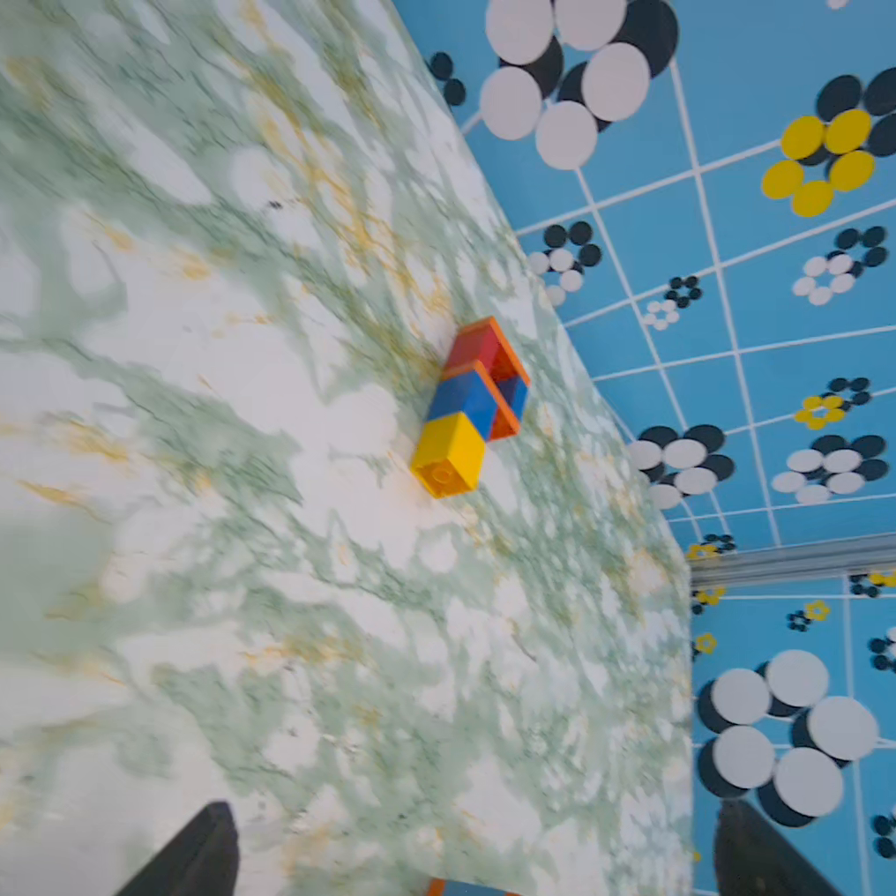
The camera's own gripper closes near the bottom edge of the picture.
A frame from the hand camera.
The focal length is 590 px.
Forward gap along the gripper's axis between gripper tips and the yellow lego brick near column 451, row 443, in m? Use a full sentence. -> Ignoring sideways offset, the yellow lego brick near column 451, row 443 is ahead of the fingertips along the tool axis by 0.288 meters.
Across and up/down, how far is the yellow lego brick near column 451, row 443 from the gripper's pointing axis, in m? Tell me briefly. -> The gripper should go 0.008 meters left and 0.053 meters down.
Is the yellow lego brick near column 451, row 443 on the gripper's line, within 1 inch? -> No
